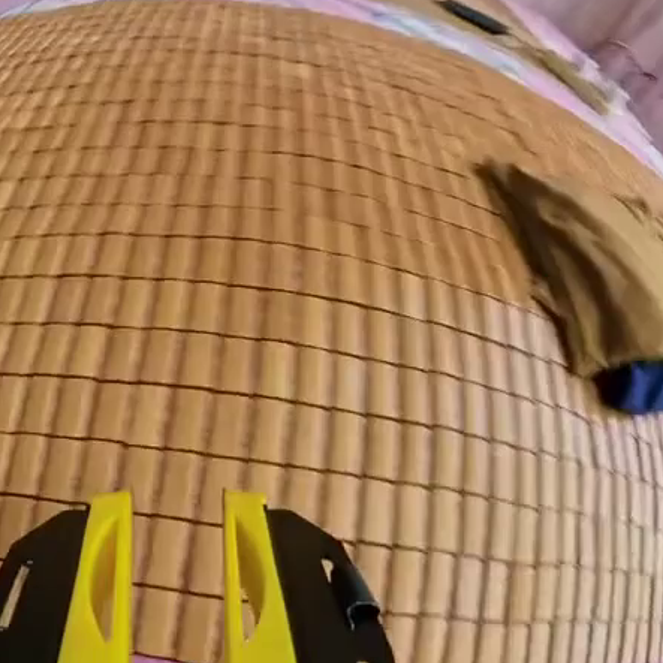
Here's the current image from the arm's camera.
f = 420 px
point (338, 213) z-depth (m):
0.397
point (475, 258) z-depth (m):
0.428
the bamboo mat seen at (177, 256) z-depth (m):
0.323
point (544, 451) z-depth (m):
0.347
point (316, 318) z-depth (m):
0.329
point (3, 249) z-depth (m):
0.289
